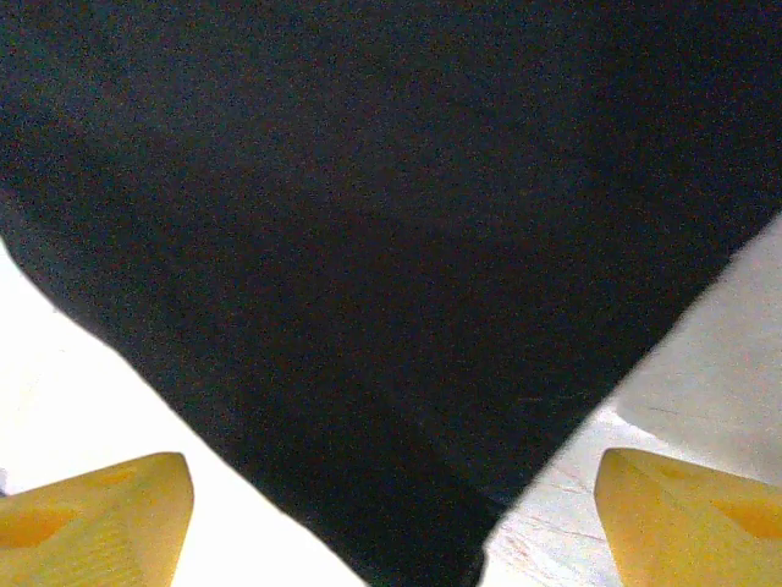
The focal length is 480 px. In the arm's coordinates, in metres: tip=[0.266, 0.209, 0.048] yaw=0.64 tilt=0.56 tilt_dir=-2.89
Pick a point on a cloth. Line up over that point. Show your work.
Cloth: at (384, 235)
Spot straight below the gripper: (467, 395)
Offset right in the image: about -0.025 m
Offset up in the image: about 0.041 m
Image right, in the arm's axes = (cos(yaw), sin(yaw)) = (cos(0.64), sin(0.64)) = (0.802, 0.597)
Image up, in the arm's axes = (-sin(yaw), cos(yaw)) = (-0.597, 0.802)
Move = offset right * image right + offset up * image up = -0.025 * (0.802, 0.597) + 0.041 * (-0.597, 0.802) = (-0.045, 0.018) m
New position = tip + move = (0.266, 0.209) + (-0.045, 0.018) = (0.221, 0.227) m
Length of the move = sqrt((-0.045)^2 + 0.018^2) = 0.048 m
Lined up already (within 0.02 m)? 0.048 >= 0.02, so no
